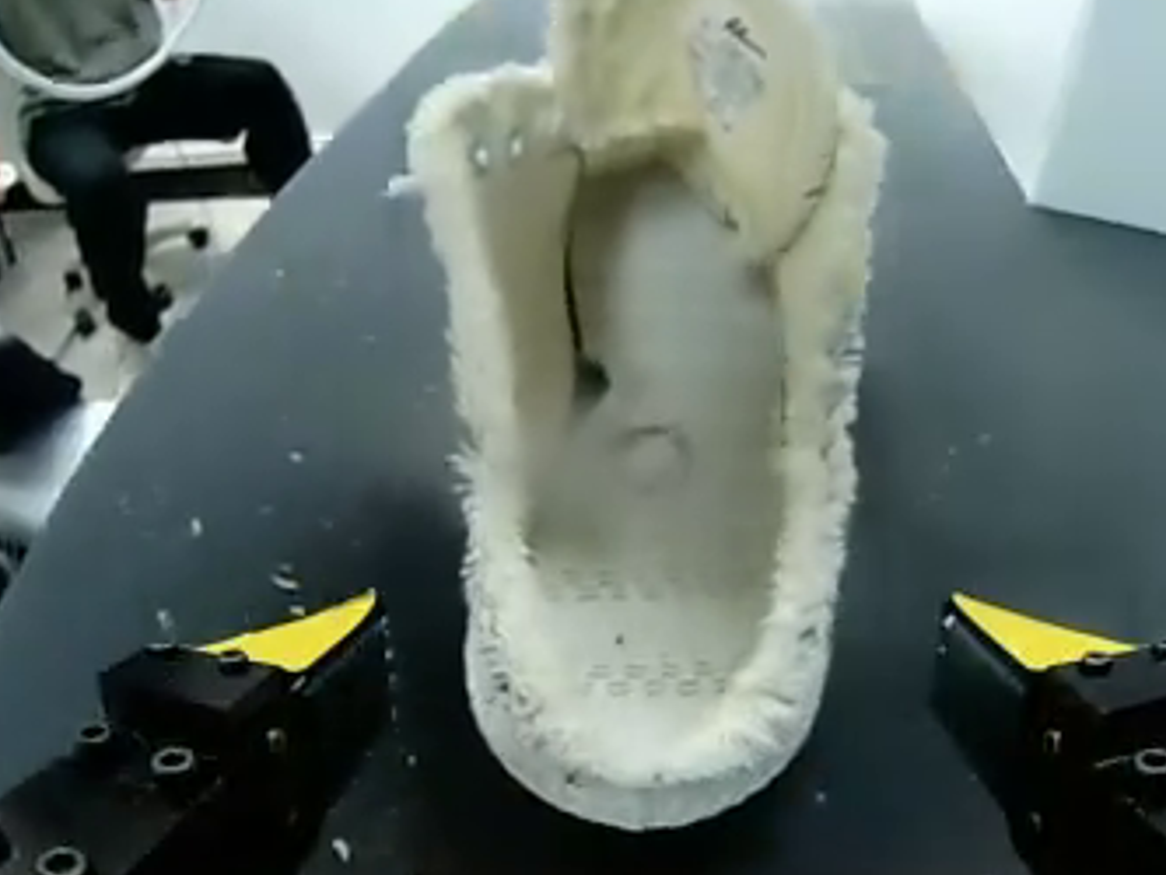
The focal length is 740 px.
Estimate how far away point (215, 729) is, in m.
0.061
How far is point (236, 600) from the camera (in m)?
0.160
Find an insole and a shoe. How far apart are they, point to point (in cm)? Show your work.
Insole: at (656, 502), depth ≈ 18.1 cm
Shoe: at (649, 628), depth ≈ 15.5 cm
Gap in the image plane ≈ 2.3 cm
Depth gap = 18.1 - 15.5 = 2.6 cm
Distance = √(gap in the image plane² + depth gap²) = √(2.3² + 2.6²) = 3.5 cm
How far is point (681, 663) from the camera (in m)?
0.148
